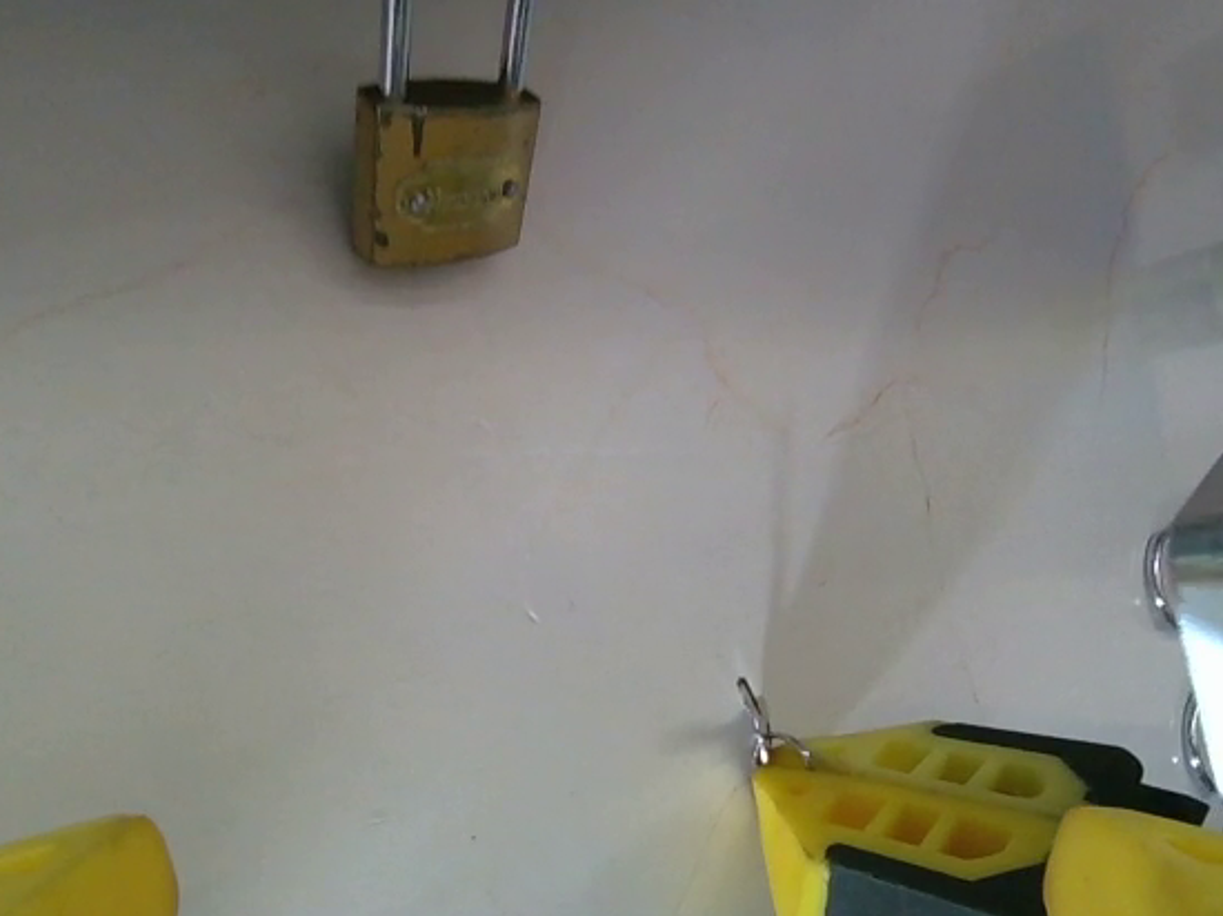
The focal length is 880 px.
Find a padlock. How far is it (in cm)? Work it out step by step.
Pixel: (443, 172)
Opposite edges: (354, 134), (537, 134)
Apparent size = 537 − 354 = 183 px
True size ≈ 3.0 cm
Distance = focal length × true size / apparent size = 880 × 3.0 / 183 = 14.4 cm
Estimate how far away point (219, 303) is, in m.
0.132
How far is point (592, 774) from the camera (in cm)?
16.7
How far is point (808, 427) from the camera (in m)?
0.213
